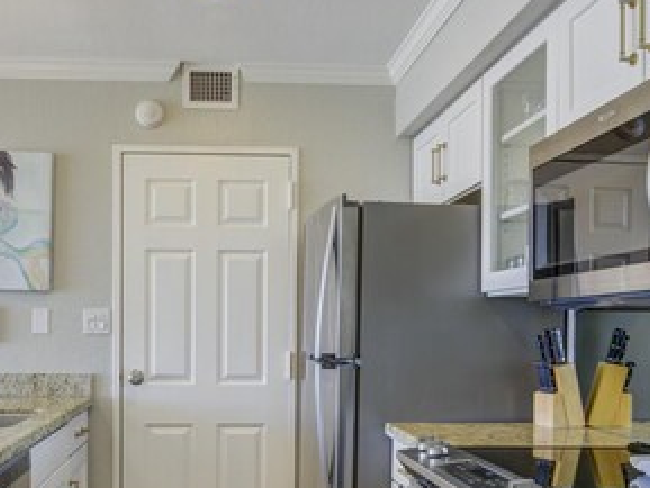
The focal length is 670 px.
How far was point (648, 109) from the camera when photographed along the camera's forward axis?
1451 millimetres

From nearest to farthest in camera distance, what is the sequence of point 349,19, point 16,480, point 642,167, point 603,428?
point 642,167 → point 16,480 → point 603,428 → point 349,19

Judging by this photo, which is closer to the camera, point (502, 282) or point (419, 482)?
point (419, 482)

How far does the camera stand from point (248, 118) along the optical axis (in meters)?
3.14

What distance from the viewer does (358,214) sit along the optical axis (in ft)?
7.61

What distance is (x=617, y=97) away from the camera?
1595mm

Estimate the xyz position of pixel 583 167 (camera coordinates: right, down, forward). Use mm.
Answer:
(587, -169, 1690)

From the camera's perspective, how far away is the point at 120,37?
2737mm

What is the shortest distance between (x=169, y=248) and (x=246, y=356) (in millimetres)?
597

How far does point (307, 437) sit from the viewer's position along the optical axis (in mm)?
2756

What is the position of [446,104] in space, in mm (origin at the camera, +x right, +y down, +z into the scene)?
(453, -532, 2784)

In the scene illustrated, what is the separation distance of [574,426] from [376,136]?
1628 mm

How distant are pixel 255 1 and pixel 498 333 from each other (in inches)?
56.9

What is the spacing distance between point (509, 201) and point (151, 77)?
1.69 meters

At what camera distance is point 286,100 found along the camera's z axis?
318cm

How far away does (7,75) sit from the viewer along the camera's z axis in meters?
2.94

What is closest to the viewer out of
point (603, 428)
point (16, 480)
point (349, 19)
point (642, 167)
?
point (642, 167)

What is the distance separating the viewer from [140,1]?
8.03ft

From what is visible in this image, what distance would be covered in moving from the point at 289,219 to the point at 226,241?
1.00ft

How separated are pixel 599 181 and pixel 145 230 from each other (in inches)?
76.9

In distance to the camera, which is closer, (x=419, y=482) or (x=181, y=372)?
(x=419, y=482)

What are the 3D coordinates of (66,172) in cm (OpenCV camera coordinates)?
(-118, -32, 296)

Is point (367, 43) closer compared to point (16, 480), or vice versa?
point (16, 480)
